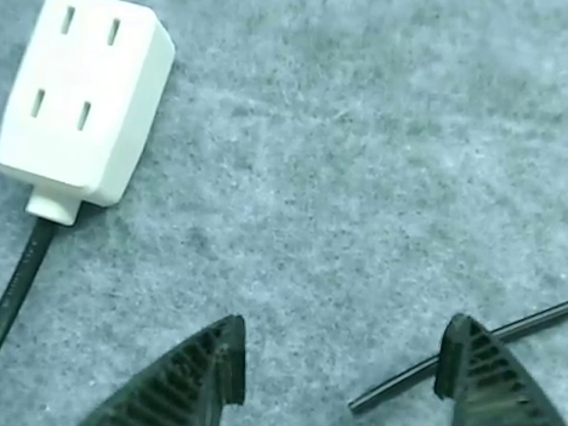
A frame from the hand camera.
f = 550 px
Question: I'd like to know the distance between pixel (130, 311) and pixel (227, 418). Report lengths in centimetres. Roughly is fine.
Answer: Roughly 4 cm in a straight line.

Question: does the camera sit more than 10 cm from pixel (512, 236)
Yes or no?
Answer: Yes.

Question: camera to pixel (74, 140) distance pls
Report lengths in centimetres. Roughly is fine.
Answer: Pixel (74, 140) sits about 13 cm away.

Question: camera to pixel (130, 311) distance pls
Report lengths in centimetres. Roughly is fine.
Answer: Around 14 cm.

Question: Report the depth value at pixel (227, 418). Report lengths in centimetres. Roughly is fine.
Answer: It's 13 cm away.

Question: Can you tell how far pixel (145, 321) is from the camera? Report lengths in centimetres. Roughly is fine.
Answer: It's 14 cm away.

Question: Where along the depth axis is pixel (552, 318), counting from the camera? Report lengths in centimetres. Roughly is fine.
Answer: Depth: 13 cm.

